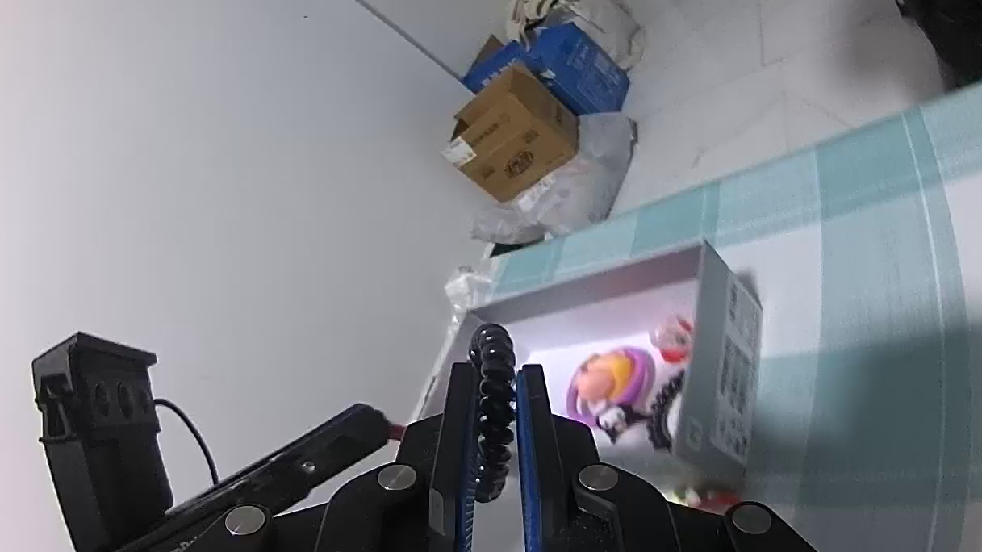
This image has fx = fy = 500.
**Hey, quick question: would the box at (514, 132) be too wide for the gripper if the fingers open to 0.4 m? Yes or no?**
no

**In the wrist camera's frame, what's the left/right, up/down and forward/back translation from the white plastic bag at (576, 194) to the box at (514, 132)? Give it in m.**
0.138 m left, 0.150 m up, 0.036 m forward

